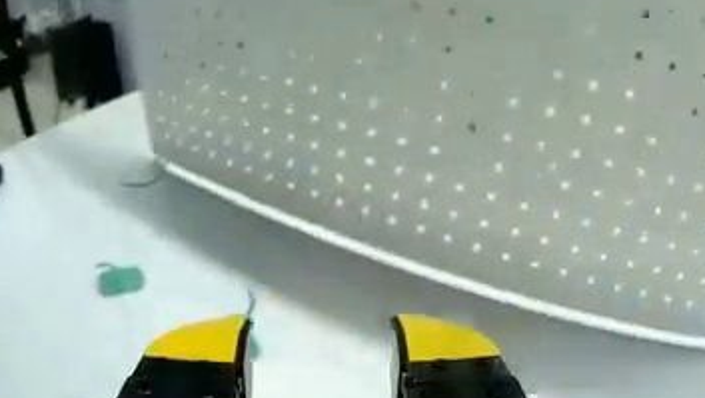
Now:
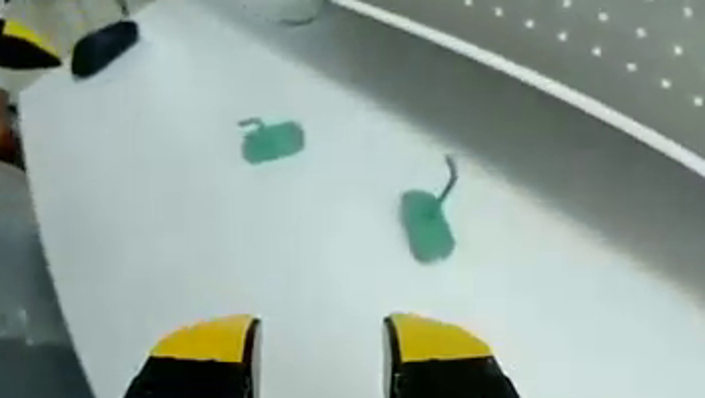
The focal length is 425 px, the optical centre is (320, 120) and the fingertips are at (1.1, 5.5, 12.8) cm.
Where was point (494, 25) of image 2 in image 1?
[291, 195]
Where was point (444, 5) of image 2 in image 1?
[251, 178]
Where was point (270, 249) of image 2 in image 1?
[124, 359]
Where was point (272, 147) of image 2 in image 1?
[120, 284]
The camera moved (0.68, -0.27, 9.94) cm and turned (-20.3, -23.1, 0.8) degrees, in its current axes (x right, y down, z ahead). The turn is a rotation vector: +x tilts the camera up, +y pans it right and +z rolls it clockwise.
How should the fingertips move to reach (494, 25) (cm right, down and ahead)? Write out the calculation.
Match in image 1: (291, 195)
Lens distortion: too large to triangulate
Depth by eye: about 28.9 cm
Right of the camera: about 12.8 cm
Down from the camera: about -7.1 cm
From the fingertips = (right, down, depth) - fingertips = (12.8, -7.1, 28.9) - (1.1, 5.5, 12.8) = (11.7, -12.6, 16.1) cm
Between the fingers? no
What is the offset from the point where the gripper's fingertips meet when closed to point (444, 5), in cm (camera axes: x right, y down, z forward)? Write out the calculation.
Match in image 1: (251, 178)
Lens distortion: too large to triangulate
Depth by eye: about 31.7 cm
Right of the camera: about 9.8 cm
Down from the camera: about -9.2 cm
From the fingertips = (right, down, depth) - fingertips = (9.8, -9.2, 31.7) - (1.1, 5.5, 12.8) = (8.7, -14.7, 18.9) cm
Between the fingers? no
